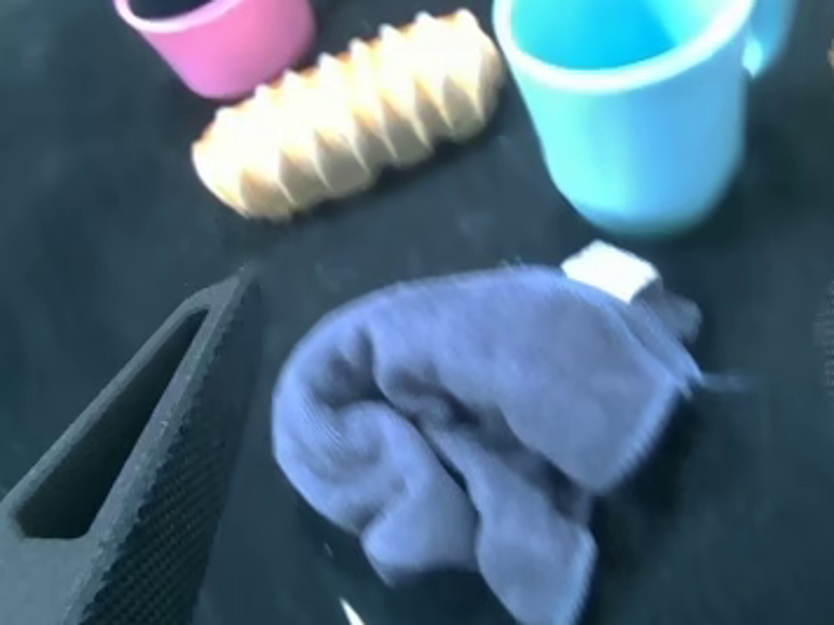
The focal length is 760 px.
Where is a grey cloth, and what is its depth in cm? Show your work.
Position in the image: (465, 438)
Opposite edges: (288, 356), (631, 474)
Size in the image = sqrt((631 - 288)^2 + (474 - 356)^2) = 363 px
Physical size: about 11.9 cm
Distance from the camera = focal length * physical size / size in the image = 760 * 11.9 / 363 = 24.9 cm
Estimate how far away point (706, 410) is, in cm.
26.2
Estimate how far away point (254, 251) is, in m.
0.354
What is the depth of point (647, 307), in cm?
25.6
